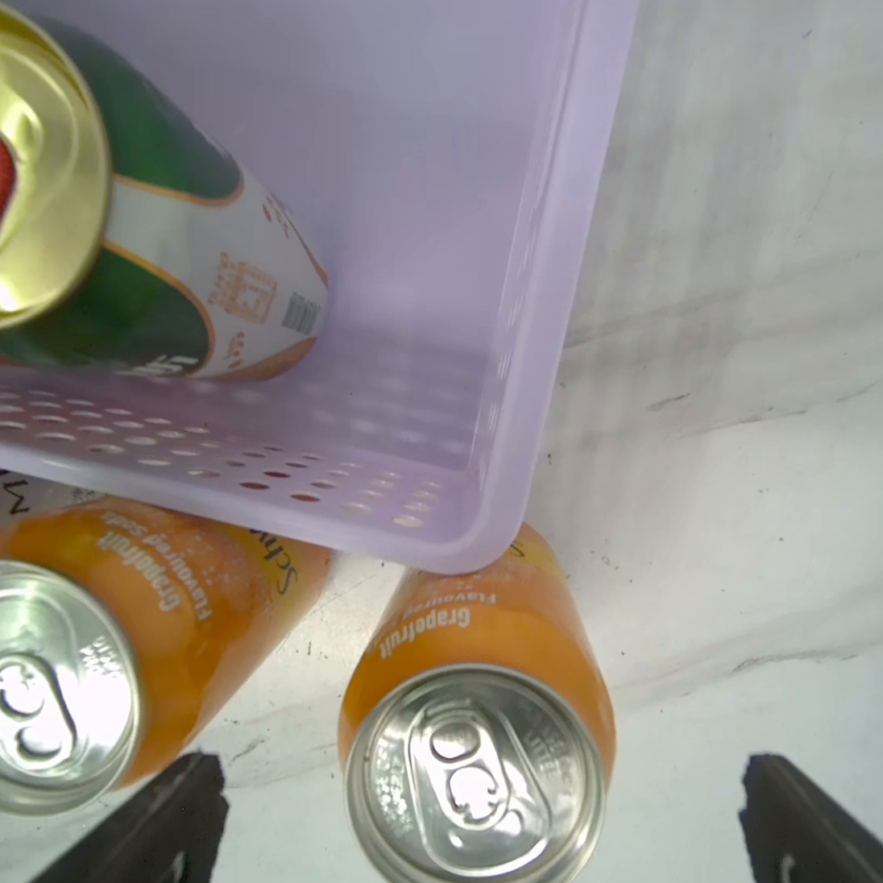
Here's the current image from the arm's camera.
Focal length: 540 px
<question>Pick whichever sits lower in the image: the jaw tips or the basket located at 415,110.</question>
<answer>The jaw tips.</answer>
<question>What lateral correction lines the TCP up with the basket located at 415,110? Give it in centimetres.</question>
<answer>Left by 2.6 cm.</answer>
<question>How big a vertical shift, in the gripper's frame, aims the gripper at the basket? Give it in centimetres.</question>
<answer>Up by 11.0 cm.</answer>
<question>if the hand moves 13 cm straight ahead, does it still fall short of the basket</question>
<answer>Yes.</answer>
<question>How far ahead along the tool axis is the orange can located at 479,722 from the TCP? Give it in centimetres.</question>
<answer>About 1.5 cm.</answer>
